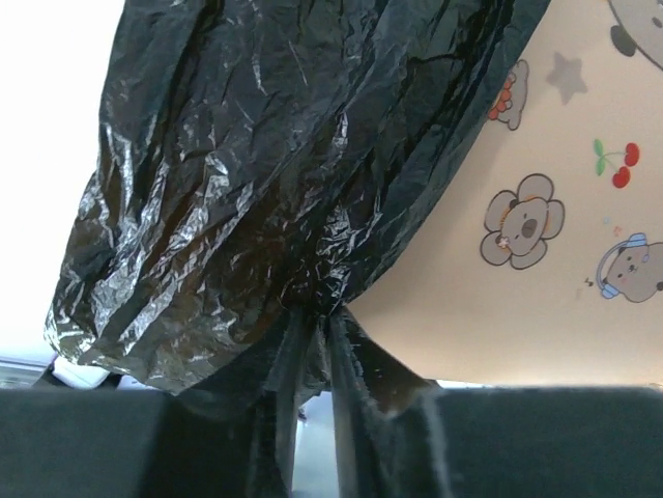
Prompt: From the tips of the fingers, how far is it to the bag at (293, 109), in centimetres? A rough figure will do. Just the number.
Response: 7

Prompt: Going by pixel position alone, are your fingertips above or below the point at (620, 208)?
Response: below

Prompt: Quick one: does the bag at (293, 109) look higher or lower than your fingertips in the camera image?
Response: higher

